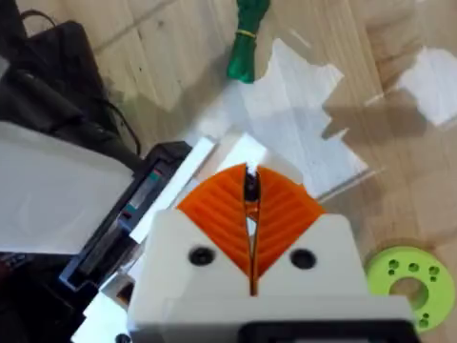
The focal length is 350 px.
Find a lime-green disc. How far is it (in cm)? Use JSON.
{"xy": [404, 262], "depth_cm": 35.3}
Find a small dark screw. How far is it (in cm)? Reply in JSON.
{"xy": [201, 255], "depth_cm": 11.7}
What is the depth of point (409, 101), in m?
0.354
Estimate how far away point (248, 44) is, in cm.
35.7
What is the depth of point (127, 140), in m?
0.408
